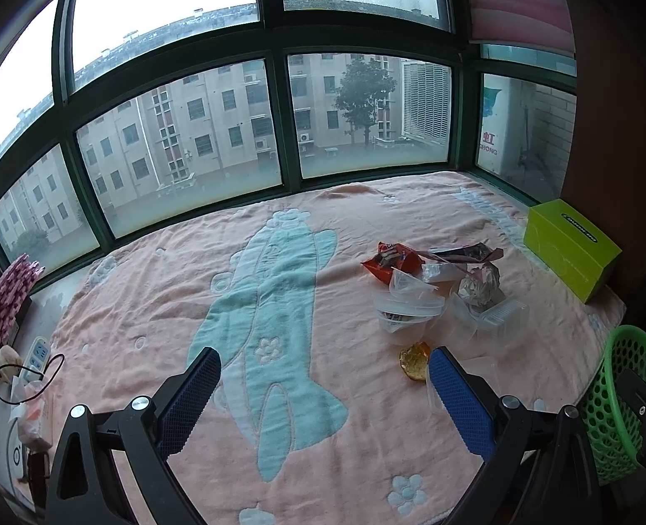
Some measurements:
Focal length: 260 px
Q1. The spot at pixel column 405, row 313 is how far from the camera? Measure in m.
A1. About 0.276 metres from the camera.

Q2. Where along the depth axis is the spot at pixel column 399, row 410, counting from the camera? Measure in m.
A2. 0.229 metres.

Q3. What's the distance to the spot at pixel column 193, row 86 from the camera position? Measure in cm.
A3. 47.7 centimetres.

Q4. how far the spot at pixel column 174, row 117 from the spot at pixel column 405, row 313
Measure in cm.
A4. Somewhere around 69.0 centimetres.

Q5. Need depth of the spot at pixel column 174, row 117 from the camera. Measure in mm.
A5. About 509 millimetres.

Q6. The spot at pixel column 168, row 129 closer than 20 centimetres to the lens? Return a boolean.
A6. false

